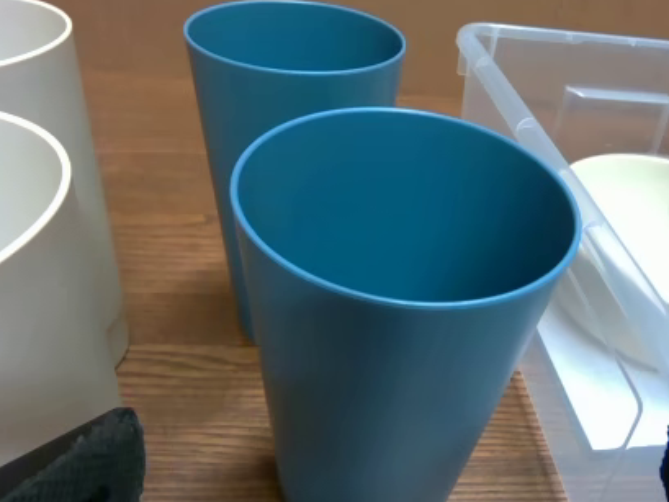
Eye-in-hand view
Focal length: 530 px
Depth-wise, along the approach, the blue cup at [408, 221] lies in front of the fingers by 4.4 inches.
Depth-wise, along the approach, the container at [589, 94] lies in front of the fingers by 13.6 inches.
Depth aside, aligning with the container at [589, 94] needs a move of 5.4 inches right and 0.0 inches up.
